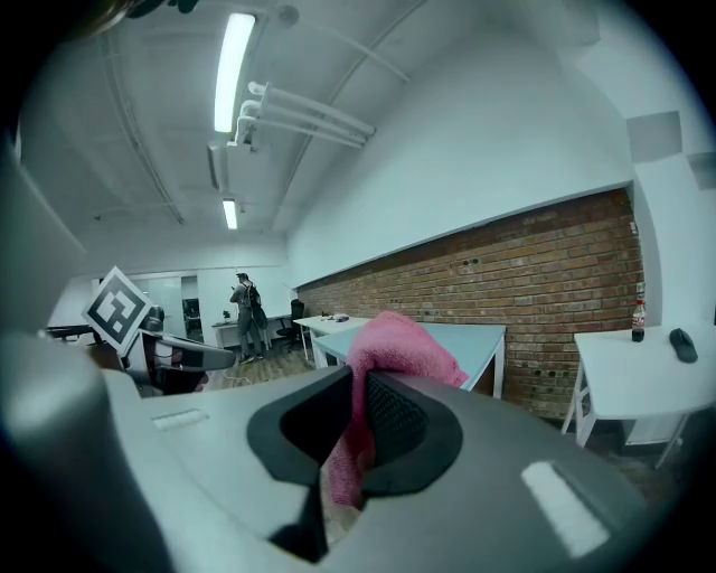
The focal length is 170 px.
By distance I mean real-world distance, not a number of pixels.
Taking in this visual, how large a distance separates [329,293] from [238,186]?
2.20 m

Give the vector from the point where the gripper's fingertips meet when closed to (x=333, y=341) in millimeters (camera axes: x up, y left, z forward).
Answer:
(-361, 196, 1089)

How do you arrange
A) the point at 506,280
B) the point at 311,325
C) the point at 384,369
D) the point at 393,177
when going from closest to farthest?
1. the point at 384,369
2. the point at 506,280
3. the point at 393,177
4. the point at 311,325

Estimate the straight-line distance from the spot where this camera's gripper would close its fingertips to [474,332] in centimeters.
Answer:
104.7

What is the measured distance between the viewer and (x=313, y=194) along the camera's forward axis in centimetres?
277.5

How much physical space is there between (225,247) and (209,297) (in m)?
1.33

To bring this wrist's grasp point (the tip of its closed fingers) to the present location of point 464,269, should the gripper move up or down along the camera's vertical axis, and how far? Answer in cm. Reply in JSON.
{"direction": "up", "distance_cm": 16.7}

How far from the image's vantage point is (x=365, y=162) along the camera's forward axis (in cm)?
158.9

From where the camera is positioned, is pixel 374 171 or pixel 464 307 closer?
pixel 464 307

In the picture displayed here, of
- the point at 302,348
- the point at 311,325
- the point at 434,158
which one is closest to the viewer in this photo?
the point at 434,158

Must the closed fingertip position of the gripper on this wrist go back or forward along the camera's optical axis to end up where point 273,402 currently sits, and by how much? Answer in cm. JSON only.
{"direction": "back", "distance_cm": 5.0}

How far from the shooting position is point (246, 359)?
2.85 m

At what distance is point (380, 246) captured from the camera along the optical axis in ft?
5.09

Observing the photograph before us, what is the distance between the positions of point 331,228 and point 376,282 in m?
1.08

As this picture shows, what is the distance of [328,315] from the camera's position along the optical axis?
289.9cm

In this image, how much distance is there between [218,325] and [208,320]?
0.41 meters

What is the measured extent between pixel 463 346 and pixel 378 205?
1.36 m

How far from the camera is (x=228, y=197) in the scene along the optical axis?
242.2cm

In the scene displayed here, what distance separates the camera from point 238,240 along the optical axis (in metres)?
3.89

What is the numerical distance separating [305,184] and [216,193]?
1.71m

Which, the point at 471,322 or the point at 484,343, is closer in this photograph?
the point at 484,343

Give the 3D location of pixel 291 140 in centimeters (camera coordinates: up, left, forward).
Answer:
(188.8, 91.2, 170.1)

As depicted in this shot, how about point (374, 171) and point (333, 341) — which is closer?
point (333, 341)

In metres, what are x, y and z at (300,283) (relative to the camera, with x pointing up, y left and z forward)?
(0.043, 1.413, 3.764)

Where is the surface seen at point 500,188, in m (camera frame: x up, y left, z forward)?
(0.545, -0.780, 0.710)

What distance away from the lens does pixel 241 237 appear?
3.92 m

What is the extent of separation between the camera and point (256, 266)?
408.2 cm
